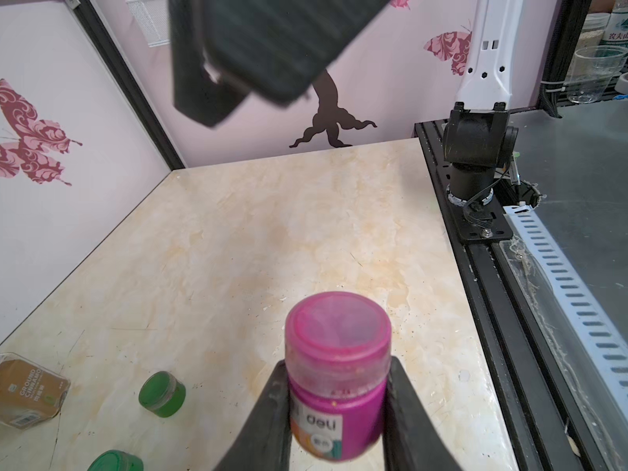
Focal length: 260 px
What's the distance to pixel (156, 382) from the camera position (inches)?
12.0
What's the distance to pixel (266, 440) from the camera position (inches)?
2.6
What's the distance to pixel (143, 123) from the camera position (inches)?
30.2
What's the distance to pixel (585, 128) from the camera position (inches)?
19.7
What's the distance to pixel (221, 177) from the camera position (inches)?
28.0
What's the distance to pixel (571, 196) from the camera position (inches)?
15.3
